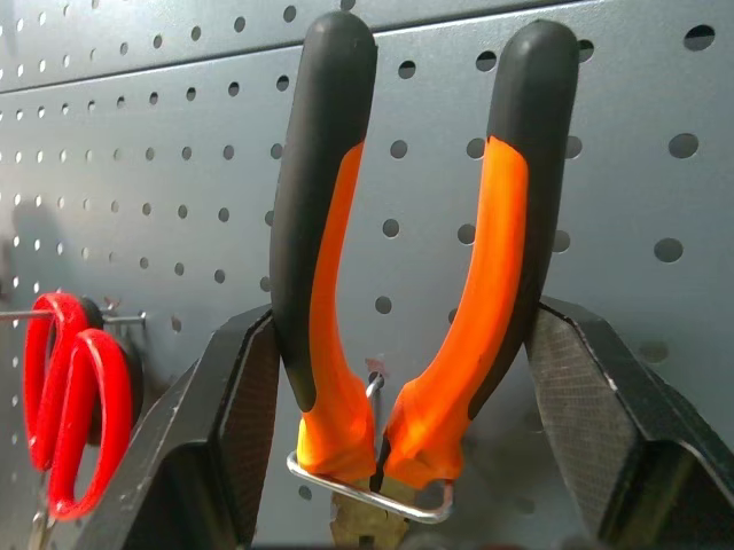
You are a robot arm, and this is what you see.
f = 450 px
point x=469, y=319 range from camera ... 8.1 cm
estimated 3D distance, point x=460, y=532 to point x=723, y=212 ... 10.7 cm
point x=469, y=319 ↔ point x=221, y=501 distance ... 4.9 cm
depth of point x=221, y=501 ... 6.4 cm
